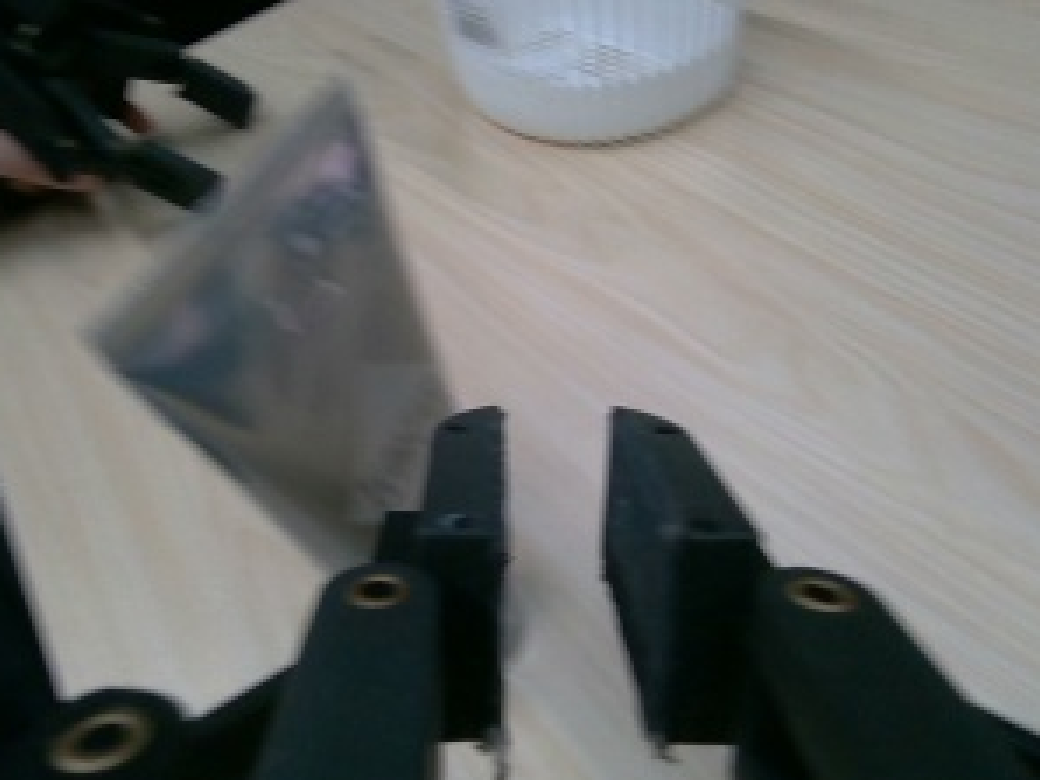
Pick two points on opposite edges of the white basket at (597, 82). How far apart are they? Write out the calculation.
Real size ≈ 12.8 cm
Opposite edges: (456, 68), (733, 68)
Size in the image = 733 - 456 = 277 px
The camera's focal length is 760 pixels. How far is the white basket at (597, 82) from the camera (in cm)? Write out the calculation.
Depth = focal length * real size / size in the image = 760 * 12.8 / 277 = 35.1 cm
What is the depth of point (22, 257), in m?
0.396
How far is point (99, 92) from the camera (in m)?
0.398
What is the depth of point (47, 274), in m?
0.379
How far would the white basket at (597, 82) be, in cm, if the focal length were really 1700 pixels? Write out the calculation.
Depth = focal length * real size / size in the image = 1700 * 12.8 / 277 = 78.6 cm
